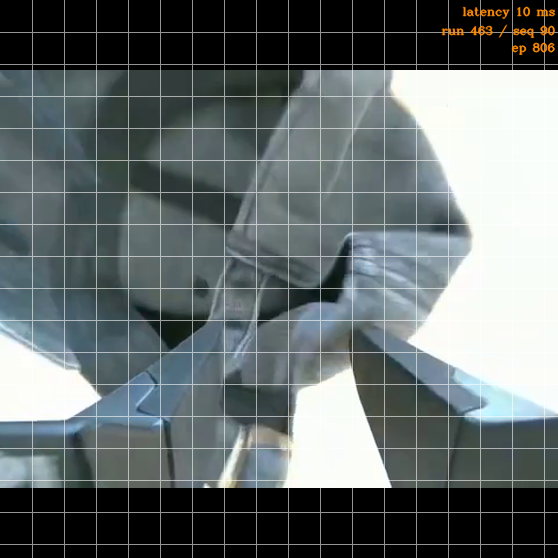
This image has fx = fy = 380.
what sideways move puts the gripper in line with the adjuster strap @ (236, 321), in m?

0.019 m to the left

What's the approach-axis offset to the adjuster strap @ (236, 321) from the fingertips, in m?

0.023 m

